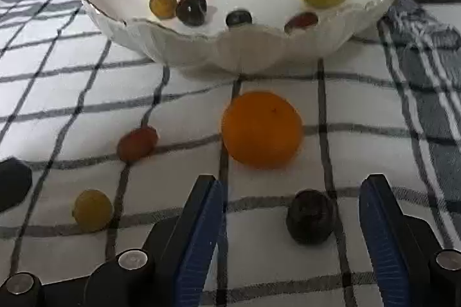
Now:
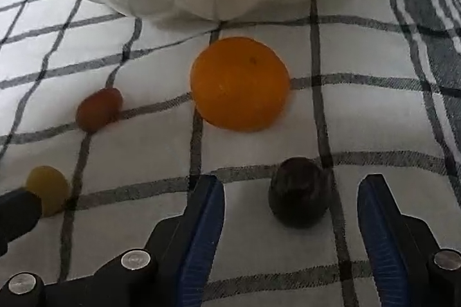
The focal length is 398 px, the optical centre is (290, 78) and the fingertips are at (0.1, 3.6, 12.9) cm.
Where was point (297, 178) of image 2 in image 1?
[309, 206]
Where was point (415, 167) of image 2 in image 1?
[403, 200]
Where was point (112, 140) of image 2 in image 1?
[148, 172]
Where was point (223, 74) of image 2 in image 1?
[248, 121]
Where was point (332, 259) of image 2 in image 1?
[336, 270]
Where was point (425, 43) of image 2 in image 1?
[415, 98]
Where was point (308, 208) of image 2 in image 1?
[317, 230]
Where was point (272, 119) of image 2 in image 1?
[288, 159]
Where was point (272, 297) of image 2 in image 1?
[288, 299]
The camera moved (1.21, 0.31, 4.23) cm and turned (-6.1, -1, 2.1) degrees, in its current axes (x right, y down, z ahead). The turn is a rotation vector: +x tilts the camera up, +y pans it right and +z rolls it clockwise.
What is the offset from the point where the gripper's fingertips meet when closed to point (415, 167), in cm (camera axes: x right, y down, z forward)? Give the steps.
Same point in image 1: (403, 200)
Lens distortion: too large to triangulate
Depth by eye ≈ 17.3 cm
Right of the camera ≈ 5.7 cm
Down from the camera ≈ 4.1 cm
Offset = (right, down, depth) − fingertips = (5.7, 4.1, 17.3) − (0.1, 3.6, 12.9) = (5.6, 0.5, 4.4) cm
Would closing now pinch that exact spot? no
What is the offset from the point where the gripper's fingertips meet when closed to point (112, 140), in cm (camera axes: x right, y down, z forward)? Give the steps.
Same point in image 1: (148, 172)
Lens distortion: too large to triangulate
Depth by eye ≈ 18.7 cm
Right of the camera ≈ -9.1 cm
Down from the camera ≈ 3.2 cm
Offset = (right, down, depth) − fingertips = (-9.1, 3.2, 18.7) − (0.1, 3.6, 12.9) = (-9.2, -0.4, 5.8) cm
Would closing now pinch that exact spot? no
